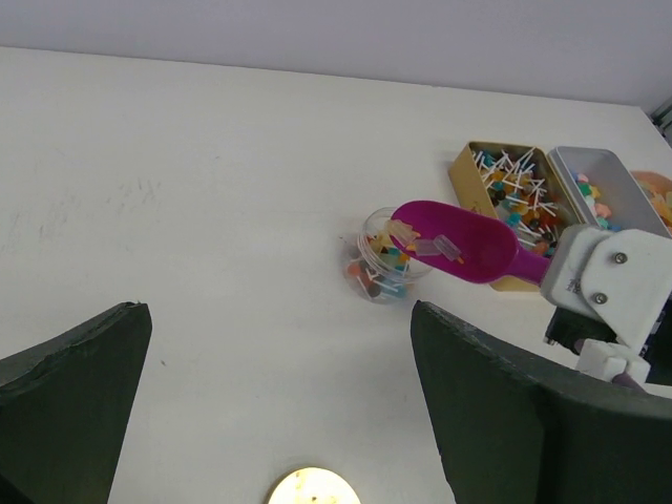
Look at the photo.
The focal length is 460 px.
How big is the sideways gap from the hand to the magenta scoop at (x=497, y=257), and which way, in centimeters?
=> 18 centimeters to the right, roughly.
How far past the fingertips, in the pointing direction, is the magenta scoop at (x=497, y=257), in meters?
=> Roughly 0.16 meters ahead of the tips.
